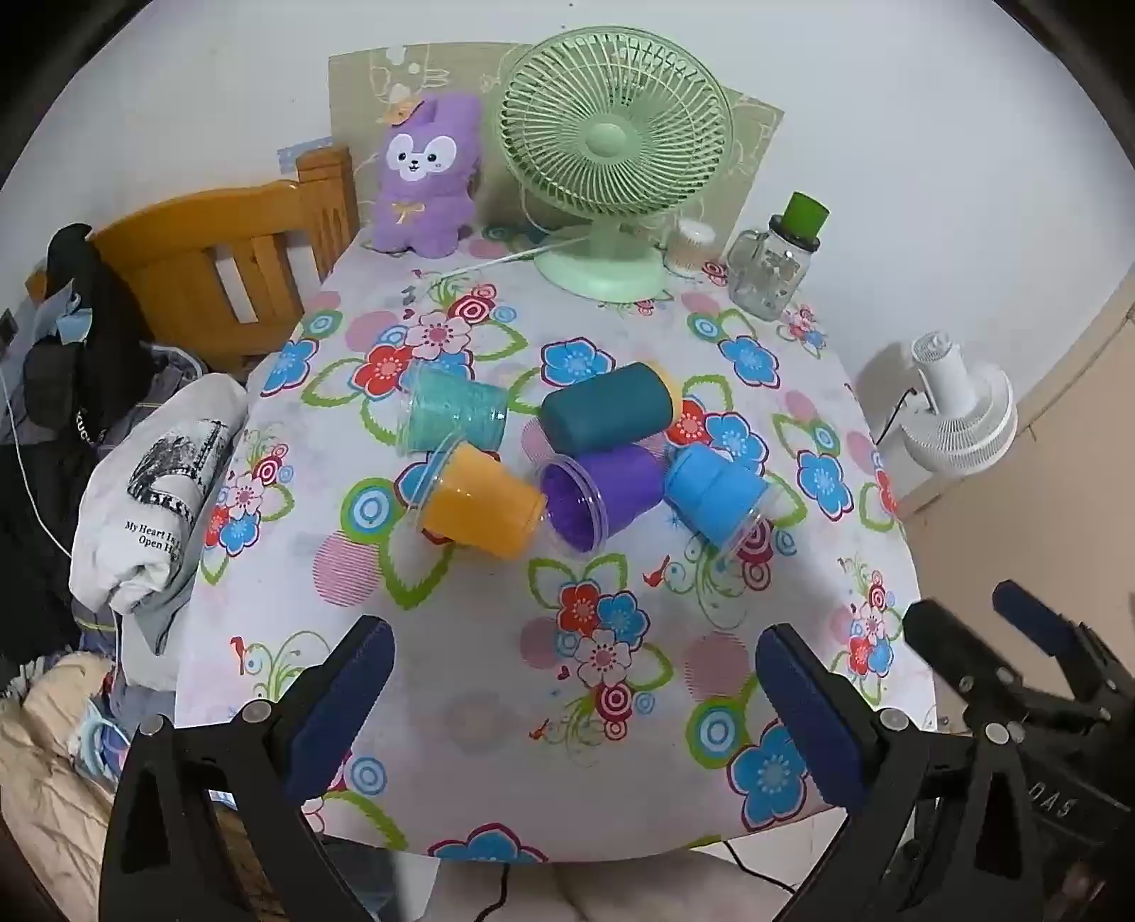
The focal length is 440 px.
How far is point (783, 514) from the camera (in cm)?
38.4
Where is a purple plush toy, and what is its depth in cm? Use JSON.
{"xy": [431, 154], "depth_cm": 38.2}
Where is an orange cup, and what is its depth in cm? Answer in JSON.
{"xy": [470, 501], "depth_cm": 27.6}
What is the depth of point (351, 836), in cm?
20.2
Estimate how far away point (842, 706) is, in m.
0.069
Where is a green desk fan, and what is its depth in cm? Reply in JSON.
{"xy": [616, 123], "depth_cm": 26.4}
